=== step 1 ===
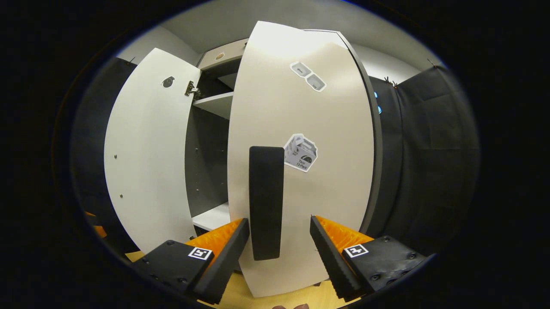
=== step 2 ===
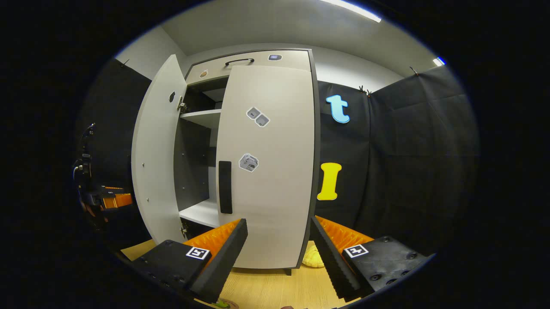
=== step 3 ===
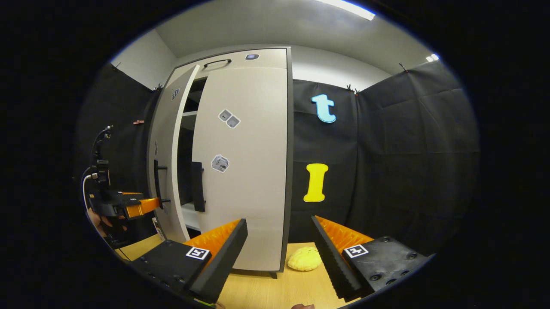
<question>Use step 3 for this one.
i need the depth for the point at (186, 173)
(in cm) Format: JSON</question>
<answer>{"answer_cm": 61.5}</answer>
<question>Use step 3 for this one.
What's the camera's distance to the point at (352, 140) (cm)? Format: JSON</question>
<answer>{"answer_cm": 96.0}</answer>
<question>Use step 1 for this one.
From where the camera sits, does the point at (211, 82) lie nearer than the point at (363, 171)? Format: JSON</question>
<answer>{"answer": false}</answer>
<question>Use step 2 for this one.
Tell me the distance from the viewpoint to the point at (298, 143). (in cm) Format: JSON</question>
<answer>{"answer_cm": 35.0}</answer>
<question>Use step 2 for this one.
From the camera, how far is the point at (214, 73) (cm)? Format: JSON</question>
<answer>{"answer_cm": 40.0}</answer>
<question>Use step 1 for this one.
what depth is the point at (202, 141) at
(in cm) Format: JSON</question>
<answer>{"answer_cm": 44.4}</answer>
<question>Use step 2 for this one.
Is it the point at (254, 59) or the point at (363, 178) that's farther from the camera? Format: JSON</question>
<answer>{"answer": "point at (363, 178)"}</answer>
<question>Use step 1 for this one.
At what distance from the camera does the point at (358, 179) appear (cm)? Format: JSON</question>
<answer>{"answer_cm": 21.7}</answer>
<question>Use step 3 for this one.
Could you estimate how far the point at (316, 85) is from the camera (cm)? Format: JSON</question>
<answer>{"answer_cm": 99.2}</answer>
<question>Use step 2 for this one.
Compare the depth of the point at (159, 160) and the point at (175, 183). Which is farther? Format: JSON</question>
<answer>{"answer": "point at (175, 183)"}</answer>
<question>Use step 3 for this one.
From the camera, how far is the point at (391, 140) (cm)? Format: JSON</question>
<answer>{"answer_cm": 63.8}</answer>
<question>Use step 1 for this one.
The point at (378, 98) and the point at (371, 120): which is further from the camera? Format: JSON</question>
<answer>{"answer": "point at (378, 98)"}</answer>
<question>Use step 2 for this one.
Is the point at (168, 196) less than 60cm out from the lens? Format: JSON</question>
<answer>{"answer": true}</answer>
